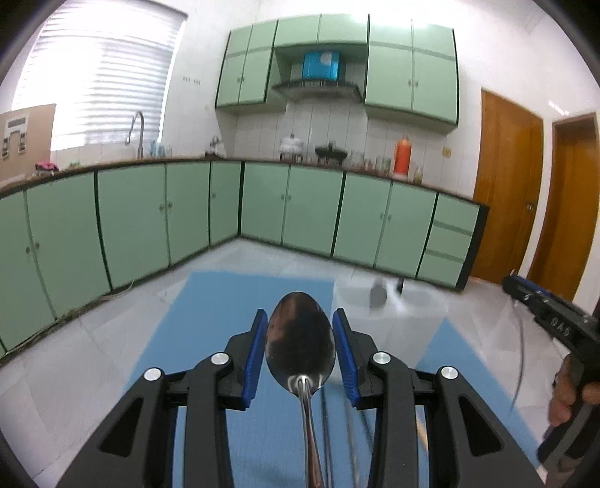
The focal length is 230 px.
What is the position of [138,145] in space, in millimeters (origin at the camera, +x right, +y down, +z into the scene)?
(-1268, -866, 1316)

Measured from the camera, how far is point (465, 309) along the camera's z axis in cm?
142.1

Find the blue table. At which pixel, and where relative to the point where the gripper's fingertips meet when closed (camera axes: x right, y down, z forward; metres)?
(210, 322), offset (-0.152, 0.078, 0.227)

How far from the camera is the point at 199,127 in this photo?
190.6cm

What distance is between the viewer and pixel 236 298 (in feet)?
1.415

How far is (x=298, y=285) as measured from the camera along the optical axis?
50.8cm

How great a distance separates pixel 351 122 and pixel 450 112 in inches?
39.71

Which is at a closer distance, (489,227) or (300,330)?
(300,330)

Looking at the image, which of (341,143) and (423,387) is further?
(341,143)

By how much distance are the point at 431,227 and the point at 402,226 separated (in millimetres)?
238

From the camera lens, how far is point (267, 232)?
210.6 centimetres

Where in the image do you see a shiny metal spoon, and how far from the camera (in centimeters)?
(300, 338), 11.1 centimeters

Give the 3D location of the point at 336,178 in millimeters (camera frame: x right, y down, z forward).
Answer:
(281, -605, 1715)

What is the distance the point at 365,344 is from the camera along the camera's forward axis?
3.43 inches

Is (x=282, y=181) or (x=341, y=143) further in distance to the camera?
(x=341, y=143)

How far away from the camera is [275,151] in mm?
2356

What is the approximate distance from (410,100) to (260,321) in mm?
1973

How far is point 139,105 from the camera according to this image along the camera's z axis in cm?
120.0

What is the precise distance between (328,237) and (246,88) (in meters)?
1.683
